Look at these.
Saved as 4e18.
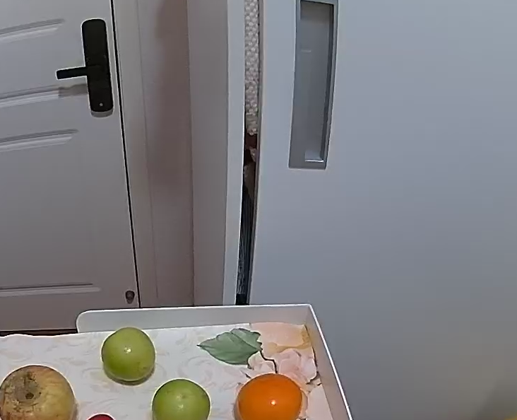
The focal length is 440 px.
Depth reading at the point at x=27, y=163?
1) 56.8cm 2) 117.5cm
2)
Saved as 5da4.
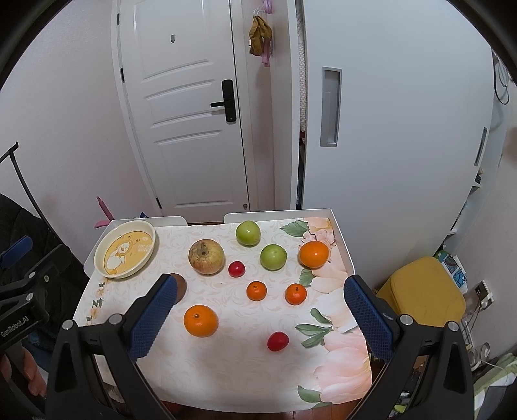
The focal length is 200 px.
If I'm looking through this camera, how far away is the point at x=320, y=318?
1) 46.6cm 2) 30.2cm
2)
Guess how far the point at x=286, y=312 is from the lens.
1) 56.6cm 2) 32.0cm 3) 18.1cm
2)
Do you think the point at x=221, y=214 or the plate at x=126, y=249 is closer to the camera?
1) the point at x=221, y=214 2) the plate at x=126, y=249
2)
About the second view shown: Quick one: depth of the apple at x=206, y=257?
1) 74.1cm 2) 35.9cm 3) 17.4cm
2)
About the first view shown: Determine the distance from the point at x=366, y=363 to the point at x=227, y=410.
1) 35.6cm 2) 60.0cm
1)
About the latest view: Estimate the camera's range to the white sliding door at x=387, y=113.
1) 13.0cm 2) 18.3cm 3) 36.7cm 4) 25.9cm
3)
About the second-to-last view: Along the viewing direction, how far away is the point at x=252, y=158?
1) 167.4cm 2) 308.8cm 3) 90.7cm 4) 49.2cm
4)
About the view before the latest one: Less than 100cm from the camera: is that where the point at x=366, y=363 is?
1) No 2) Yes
2)
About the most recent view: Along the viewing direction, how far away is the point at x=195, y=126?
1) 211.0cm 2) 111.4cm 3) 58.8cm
2)
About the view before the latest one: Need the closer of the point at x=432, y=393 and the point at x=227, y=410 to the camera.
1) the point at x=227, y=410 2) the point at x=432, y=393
1)
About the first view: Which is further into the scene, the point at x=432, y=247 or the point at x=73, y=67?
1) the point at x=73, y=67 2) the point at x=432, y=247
1)
